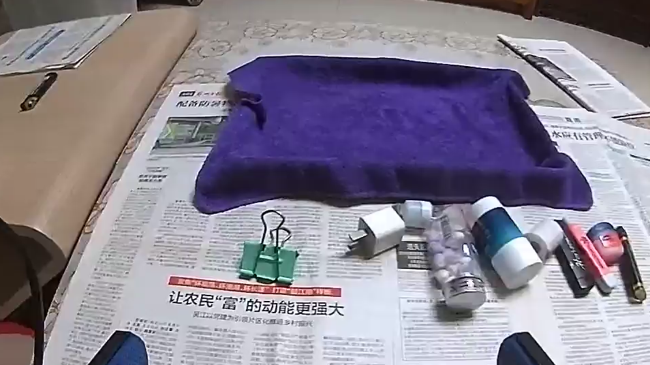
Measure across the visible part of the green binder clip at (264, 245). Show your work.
Physical size ≈ 4.3 cm
Opposite edges: (245, 242), (297, 251)
Size in the image = √((297 - 245)² + (251 - 242)²) = 53 px
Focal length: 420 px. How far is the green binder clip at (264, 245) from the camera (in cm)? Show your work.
Distance = focal length · physical size / size in the image = 420 · 4.3 / 53 = 34.1 cm
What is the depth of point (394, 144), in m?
0.430
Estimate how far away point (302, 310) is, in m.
0.301
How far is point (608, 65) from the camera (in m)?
1.734
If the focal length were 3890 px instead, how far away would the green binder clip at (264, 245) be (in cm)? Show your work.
Distance = focal length · physical size / size in the image = 3890 · 4.3 / 53 = 315.6 cm
